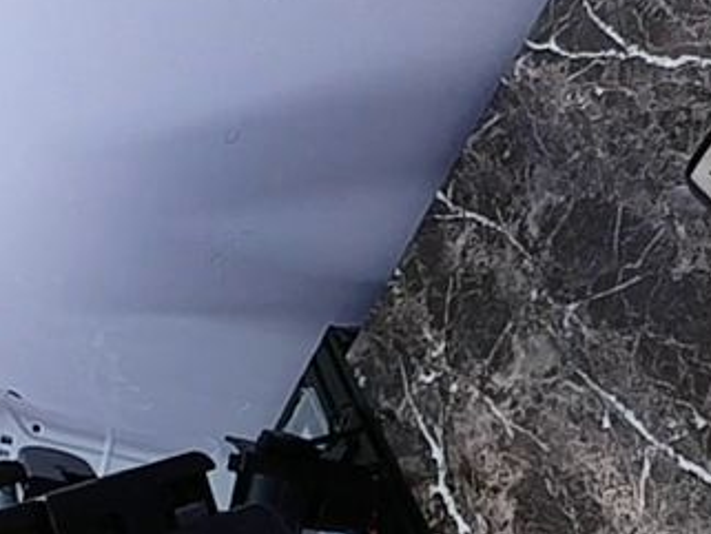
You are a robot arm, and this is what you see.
[INFO] distance camera to the point at (368, 293): 31 inches.
[INFO] the point at (521, 202) vs the point at (71, 397) farther: The point at (71, 397).
[INFO] estimated depth of the point at (681, 453): 16 inches.
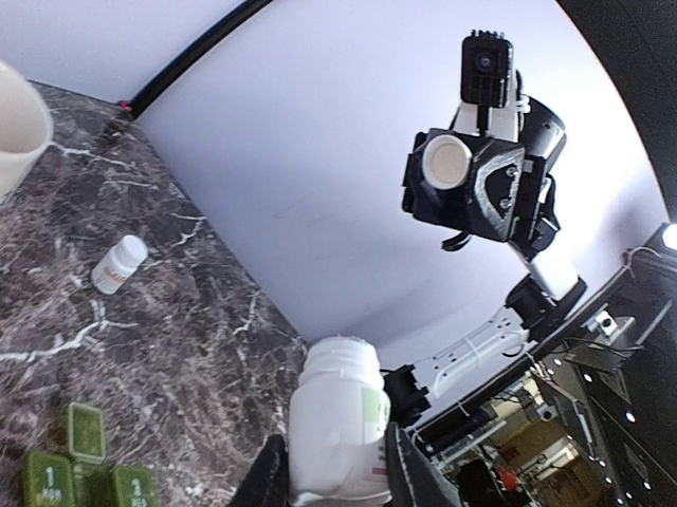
[INFO] distance camera to the point at (143, 435): 10 inches.
[INFO] the point at (513, 354) vs the point at (66, 357) farther: The point at (513, 354).
[INFO] estimated depth of the point at (634, 332): 25 inches.
